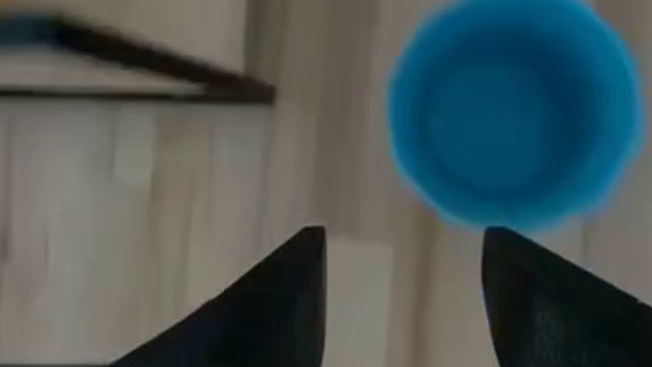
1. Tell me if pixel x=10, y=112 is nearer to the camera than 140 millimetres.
no
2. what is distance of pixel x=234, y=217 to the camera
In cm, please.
It's 32.9 centimetres away.
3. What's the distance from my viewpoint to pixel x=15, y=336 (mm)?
About 359 millimetres.
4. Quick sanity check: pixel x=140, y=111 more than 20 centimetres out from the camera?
yes
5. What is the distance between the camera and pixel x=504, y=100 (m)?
Around 0.284 metres.
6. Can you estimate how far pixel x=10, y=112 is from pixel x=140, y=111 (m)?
I get 0.083 metres.
